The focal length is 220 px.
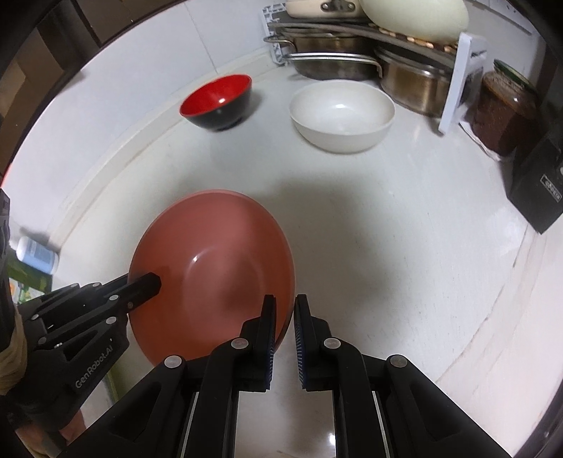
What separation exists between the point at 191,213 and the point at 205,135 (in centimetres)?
24.0

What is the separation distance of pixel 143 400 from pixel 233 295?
0.118 meters

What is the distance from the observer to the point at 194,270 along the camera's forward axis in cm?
16.9

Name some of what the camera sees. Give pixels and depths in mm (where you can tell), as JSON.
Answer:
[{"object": "rack", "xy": [352, 32]}, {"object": "white bowl", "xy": [341, 116], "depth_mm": 278}, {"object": "pink plate", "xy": [216, 253], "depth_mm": 169}, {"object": "white bottle", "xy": [35, 253]}, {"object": "dark jar", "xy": [501, 107]}, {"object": "red-and-black bowl", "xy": [216, 102]}]

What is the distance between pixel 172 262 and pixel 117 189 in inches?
12.61

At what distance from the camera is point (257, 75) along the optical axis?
0.413m

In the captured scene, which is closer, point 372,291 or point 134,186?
point 372,291

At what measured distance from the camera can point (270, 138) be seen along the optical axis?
11.53 inches

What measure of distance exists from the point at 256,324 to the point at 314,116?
0.272m

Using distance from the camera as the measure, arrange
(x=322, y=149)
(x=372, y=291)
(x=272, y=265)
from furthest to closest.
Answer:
(x=322, y=149), (x=372, y=291), (x=272, y=265)

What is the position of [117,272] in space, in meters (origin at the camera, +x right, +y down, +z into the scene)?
(-0.241, 0.060, 0.252)

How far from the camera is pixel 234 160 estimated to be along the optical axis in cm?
28.7

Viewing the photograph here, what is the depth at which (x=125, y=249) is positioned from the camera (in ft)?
0.874

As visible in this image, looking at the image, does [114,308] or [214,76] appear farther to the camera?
[214,76]

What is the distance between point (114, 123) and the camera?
0.304 metres

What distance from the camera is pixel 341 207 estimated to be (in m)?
0.220

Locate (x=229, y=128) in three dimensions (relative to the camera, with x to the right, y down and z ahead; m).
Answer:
(-0.086, -0.167, 0.329)

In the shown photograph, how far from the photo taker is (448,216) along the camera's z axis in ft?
0.618
